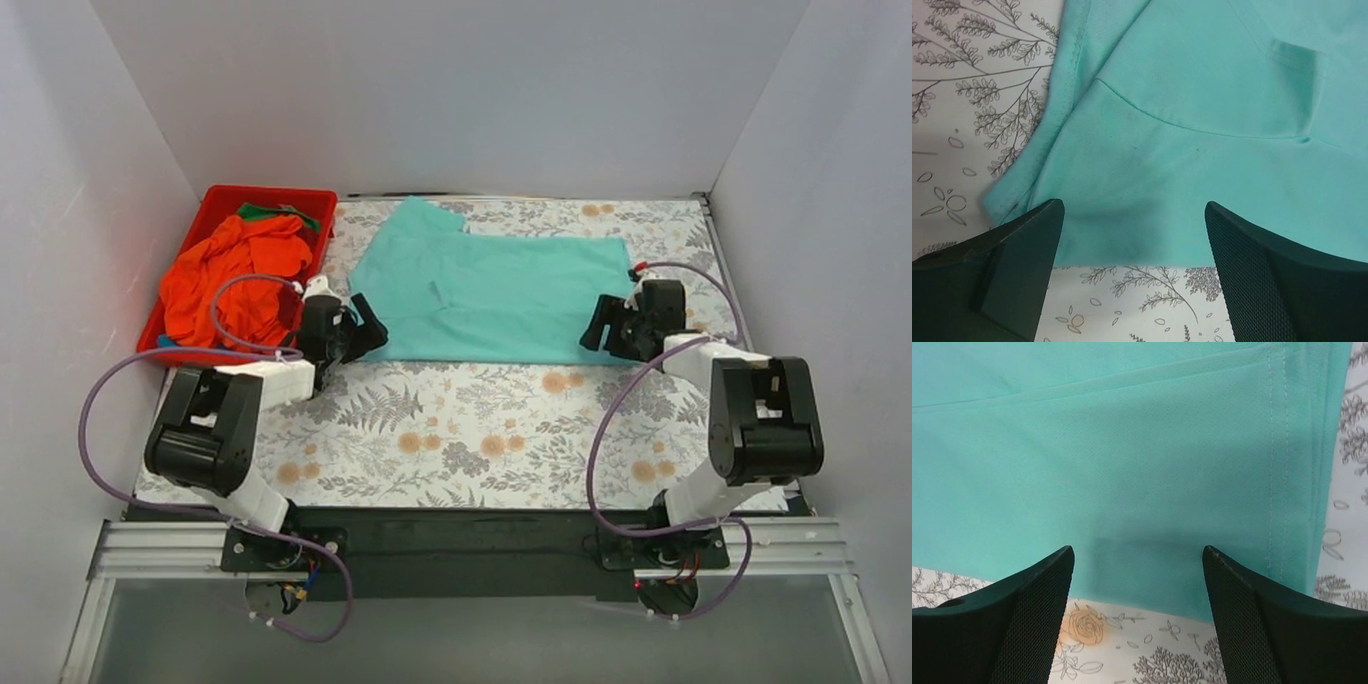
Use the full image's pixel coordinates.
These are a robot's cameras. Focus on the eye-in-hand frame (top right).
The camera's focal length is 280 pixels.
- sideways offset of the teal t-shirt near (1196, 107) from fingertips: right 2 inches
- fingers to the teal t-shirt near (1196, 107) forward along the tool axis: 3 inches
